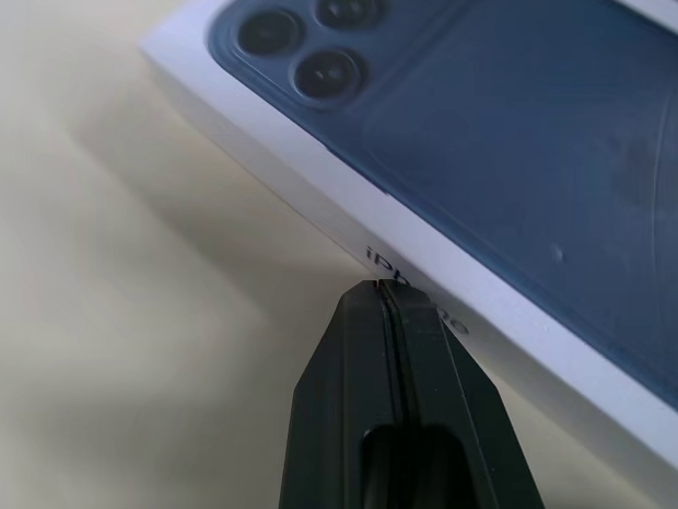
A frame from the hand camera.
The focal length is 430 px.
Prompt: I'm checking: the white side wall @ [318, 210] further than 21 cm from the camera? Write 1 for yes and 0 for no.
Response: 0

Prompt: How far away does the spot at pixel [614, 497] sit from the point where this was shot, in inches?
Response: 4 in.

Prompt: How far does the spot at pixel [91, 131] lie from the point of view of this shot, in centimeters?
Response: 11 cm.

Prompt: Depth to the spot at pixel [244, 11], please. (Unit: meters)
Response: 0.10 m.

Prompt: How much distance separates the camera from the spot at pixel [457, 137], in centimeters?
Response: 9 cm.

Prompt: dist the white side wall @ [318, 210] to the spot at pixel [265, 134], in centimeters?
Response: 2 cm.

